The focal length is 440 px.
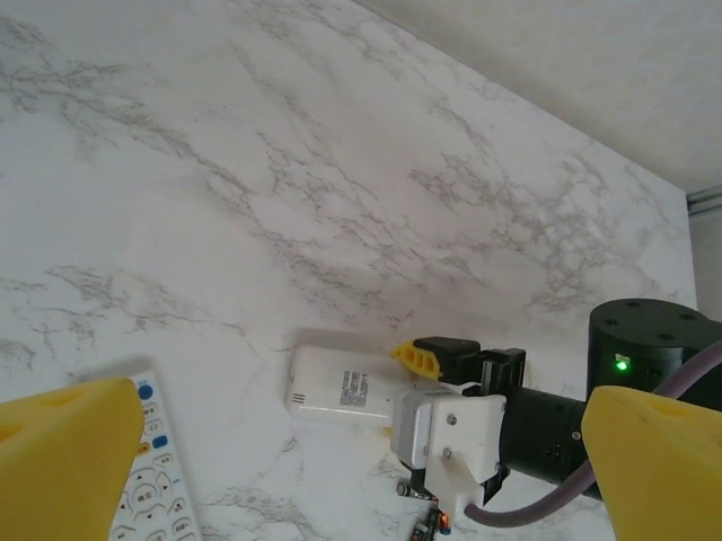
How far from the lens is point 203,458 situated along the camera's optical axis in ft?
0.99

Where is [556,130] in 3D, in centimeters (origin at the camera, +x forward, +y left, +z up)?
(58.3, -26.2, 18.4)

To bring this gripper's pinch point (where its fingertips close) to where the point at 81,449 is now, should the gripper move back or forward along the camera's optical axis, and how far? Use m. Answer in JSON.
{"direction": "back", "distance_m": 0.019}

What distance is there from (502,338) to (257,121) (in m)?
0.32

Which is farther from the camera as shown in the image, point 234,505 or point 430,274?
point 430,274

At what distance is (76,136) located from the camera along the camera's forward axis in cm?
30.1

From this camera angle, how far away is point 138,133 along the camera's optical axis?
1.055ft

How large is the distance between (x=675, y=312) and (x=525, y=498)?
286 mm

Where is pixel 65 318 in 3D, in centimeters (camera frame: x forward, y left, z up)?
(27.8, 18.7, -3.2)

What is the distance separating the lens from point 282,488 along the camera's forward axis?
1.059 feet

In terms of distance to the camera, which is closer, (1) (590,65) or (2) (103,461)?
(2) (103,461)

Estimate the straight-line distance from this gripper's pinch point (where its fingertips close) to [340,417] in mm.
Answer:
261

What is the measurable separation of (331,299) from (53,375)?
0.20 metres

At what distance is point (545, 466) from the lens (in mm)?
268

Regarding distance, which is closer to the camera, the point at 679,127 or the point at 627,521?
the point at 627,521

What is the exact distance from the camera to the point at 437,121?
47.6 centimetres

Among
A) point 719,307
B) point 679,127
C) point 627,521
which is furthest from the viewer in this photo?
point 719,307

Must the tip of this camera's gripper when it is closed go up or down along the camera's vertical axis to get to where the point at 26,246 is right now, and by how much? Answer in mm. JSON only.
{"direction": "up", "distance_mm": 44}

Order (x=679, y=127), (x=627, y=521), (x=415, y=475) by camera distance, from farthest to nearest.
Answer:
(x=679, y=127) > (x=415, y=475) > (x=627, y=521)

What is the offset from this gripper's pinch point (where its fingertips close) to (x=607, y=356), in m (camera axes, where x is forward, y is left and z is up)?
(0.132, -0.128, -0.016)

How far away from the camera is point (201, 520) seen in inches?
11.54

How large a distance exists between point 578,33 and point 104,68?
46.6 cm

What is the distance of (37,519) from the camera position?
6.7 cm

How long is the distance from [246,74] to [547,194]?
0.38m

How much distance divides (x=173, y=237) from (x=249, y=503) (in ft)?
0.65

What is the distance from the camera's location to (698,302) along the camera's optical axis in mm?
721

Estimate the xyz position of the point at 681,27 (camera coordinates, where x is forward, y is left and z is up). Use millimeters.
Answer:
(454, -334, 250)
